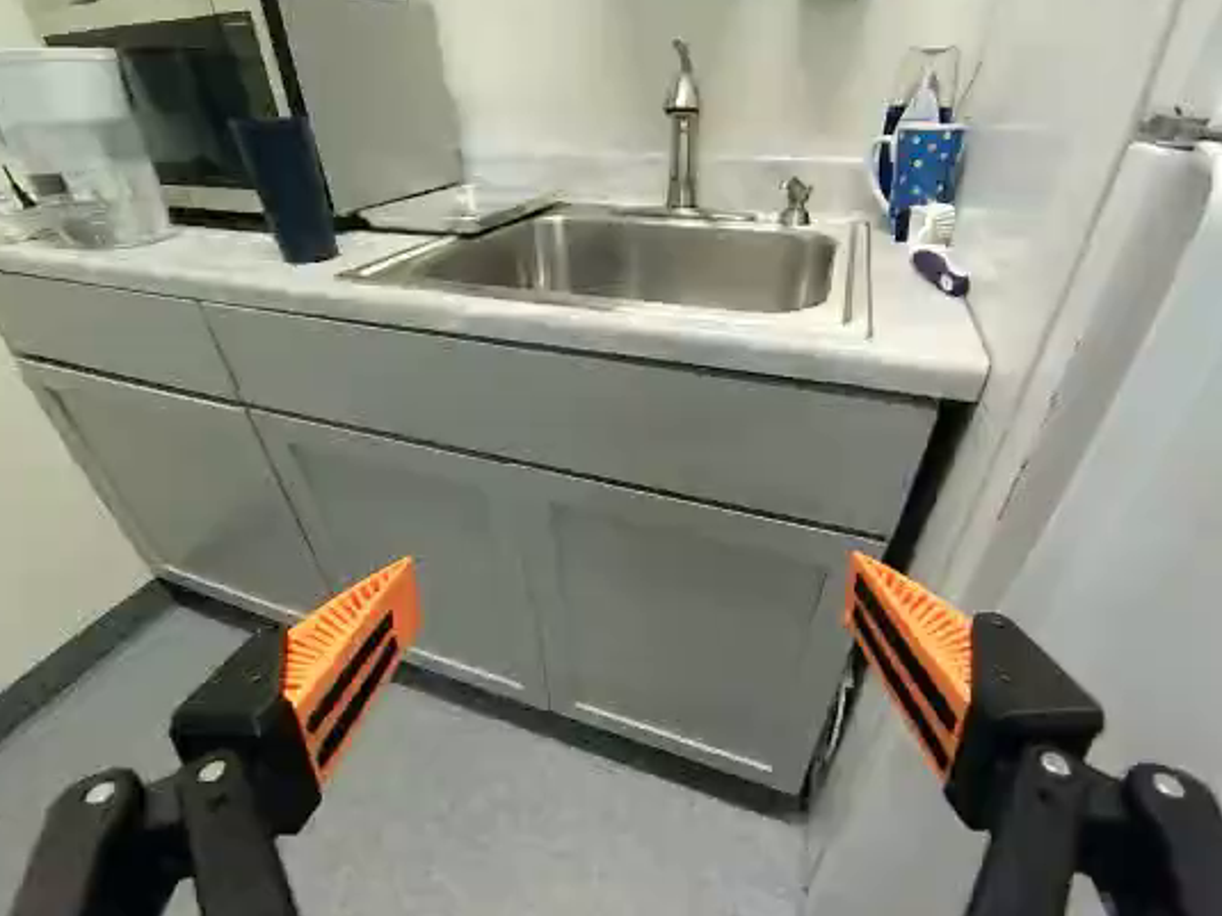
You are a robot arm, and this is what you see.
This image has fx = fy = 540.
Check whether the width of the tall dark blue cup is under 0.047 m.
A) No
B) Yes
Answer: A
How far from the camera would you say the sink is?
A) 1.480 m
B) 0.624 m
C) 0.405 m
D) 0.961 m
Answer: D
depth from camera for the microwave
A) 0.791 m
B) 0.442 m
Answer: A
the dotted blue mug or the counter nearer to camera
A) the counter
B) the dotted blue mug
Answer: A
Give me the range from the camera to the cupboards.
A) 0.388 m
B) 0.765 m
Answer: B
